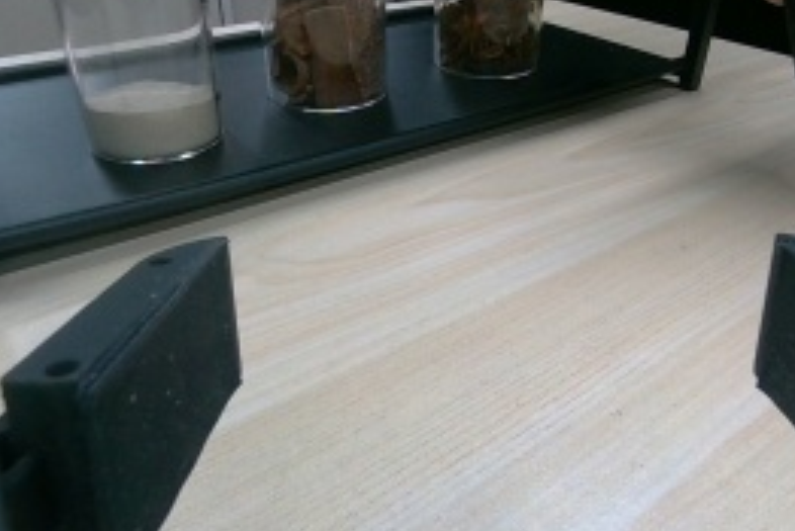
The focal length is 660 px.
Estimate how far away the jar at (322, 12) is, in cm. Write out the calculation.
Physical size ≈ 5.7 cm
Edges: (265, 12), (383, 12)
Size in pixels = 383 - 265 = 118 px
Distance from the camera = focal length × physical size / size in pixels = 660 × 5.7 / 118 = 31.9 cm
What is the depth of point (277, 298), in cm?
21.7
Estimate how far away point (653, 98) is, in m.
0.40
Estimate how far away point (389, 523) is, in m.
0.15
